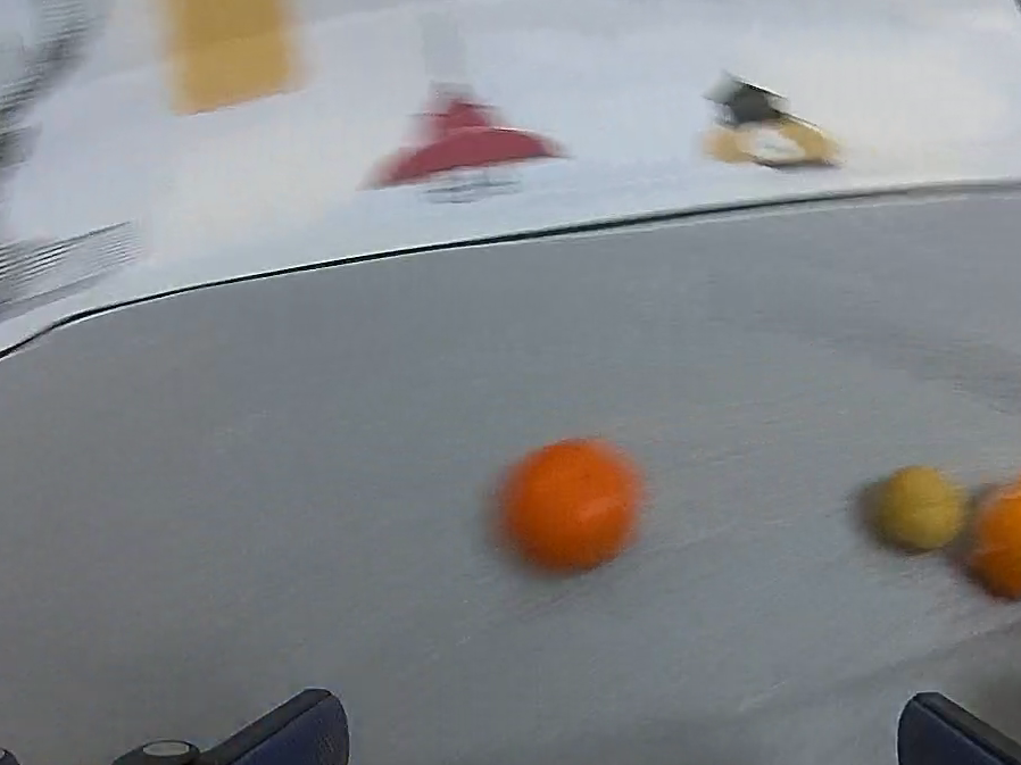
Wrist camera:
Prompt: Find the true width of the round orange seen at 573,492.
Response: around 38 millimeters

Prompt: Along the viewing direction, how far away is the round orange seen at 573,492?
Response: around 228 millimeters

